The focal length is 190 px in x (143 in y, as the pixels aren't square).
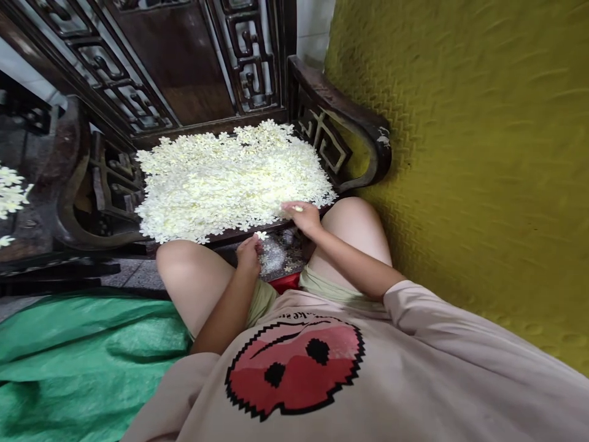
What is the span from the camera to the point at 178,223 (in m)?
0.487

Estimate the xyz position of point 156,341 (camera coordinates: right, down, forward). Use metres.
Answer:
(-0.340, 0.392, 0.446)

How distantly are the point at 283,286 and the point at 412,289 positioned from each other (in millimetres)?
321

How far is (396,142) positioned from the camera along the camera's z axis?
377 mm

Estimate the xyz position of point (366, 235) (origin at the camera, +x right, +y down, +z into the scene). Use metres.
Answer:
(0.151, 0.040, 0.425)

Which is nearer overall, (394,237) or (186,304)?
(186,304)

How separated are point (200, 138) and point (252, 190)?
1.237 ft

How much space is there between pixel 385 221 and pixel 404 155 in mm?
212

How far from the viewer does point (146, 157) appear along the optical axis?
597 millimetres

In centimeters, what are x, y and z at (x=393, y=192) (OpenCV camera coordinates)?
(21.1, -8.0, 43.7)

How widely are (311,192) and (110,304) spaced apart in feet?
2.367

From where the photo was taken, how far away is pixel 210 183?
0.426 m

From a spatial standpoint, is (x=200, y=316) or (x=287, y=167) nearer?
(x=200, y=316)

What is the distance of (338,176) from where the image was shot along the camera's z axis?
0.574 metres

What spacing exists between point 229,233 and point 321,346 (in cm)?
40.2

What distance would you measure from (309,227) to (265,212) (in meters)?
0.186

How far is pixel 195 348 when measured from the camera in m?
0.289

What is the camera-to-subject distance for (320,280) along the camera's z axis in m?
0.426

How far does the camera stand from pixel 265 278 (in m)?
0.818

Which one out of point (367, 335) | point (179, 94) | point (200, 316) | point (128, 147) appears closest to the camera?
point (367, 335)

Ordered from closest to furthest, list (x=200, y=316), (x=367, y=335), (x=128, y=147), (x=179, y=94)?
1. (x=367, y=335)
2. (x=200, y=316)
3. (x=179, y=94)
4. (x=128, y=147)

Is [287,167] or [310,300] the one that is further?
[287,167]

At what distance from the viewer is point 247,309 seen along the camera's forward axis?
36.4 centimetres
